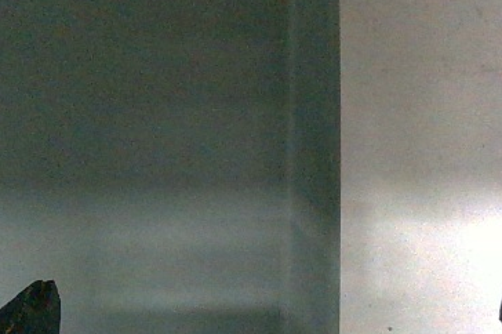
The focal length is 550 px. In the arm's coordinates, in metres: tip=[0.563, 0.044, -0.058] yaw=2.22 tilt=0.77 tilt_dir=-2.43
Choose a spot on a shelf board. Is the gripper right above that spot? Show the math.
Shelf board: pixel (494, 105)
Going straight down, the gripper lands at: (274, 296)
Error right in the image ≈ 0.052 m
Error up in the image ≈ 0.045 m
Image right, in the arm's axes = (cos(yaw), sin(yaw)) = (cos(2.22), sin(2.22)) = (-0.605, 0.797)
Image up, in the arm's axes = (-sin(yaw), cos(yaw)) = (-0.797, -0.605)
Move = error right · image right + error up · image up = 0.052 · (-0.605, 0.797) + 0.045 · (-0.797, -0.605) = (-0.067, 0.014) m
New position = tip + move = (0.563, 0.044) + (-0.067, 0.014) = (0.496, 0.058) m
Distance to move = √((-0.067)² + 0.014²) = 0.068 m
Lined up (within 0.02 m)? 0.068 ≥ 0.02, so no
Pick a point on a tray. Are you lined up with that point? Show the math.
Tray: pixel (53, 37)
Going straight down, the gripper lands at: (274, 296)
Error right in the image ≈ -0.052 m
Error up in the image ≈ 0.059 m
Image right, in the arm's axes = (cos(yaw), sin(yaw)) = (cos(2.22), sin(2.22)) = (-0.605, 0.797)
Image up, in the arm's axes = (-sin(yaw), cos(yaw)) = (-0.797, -0.605)
Move = error right · image right + error up · image up = -0.052 · (-0.605, 0.797) + 0.059 · (-0.797, -0.605) = (-0.016, -0.077) m
New position = tip + move = (0.563, 0.044) + (-0.016, -0.077) = (0.547, -0.033) m
Distance to move = √((-0.016)² + (-0.077)²) = 0.079 m
Lined up (within 0.02 m)? 0.079 ≥ 0.02, so no
